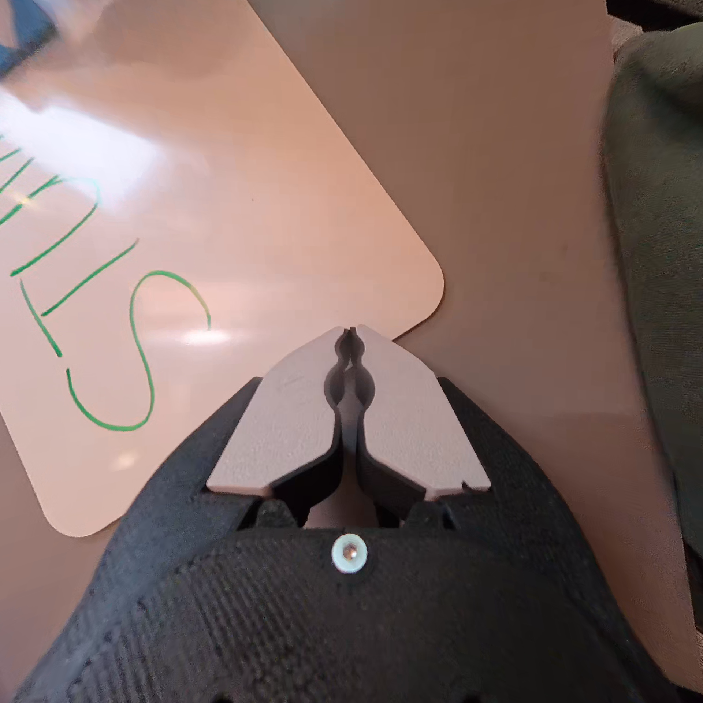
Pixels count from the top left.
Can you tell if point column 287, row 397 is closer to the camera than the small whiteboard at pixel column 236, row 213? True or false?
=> true
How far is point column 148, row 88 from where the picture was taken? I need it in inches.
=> Maybe 6.8 in.
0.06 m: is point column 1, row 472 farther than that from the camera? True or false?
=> true
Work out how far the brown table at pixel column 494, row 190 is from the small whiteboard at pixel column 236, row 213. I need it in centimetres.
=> Around 13.8 cm, point to point.
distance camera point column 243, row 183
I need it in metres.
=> It's 0.162 m away.
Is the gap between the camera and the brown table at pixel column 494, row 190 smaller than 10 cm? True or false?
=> false
